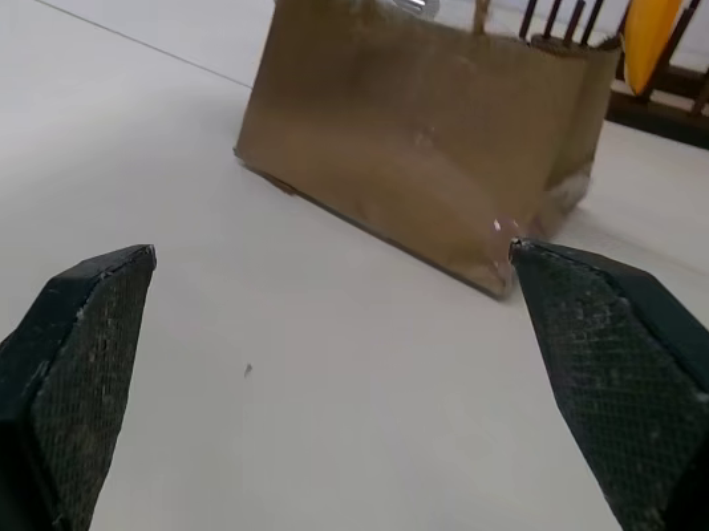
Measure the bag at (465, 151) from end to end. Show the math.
Real size ~ 20.9 cm
Opposite edges: (249, 100), (587, 180)
Size in the image = sqrt((587 - 249)**2 + (180 - 100)**2) = 347 px
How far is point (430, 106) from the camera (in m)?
0.279
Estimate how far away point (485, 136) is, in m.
0.265
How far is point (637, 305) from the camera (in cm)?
6.9
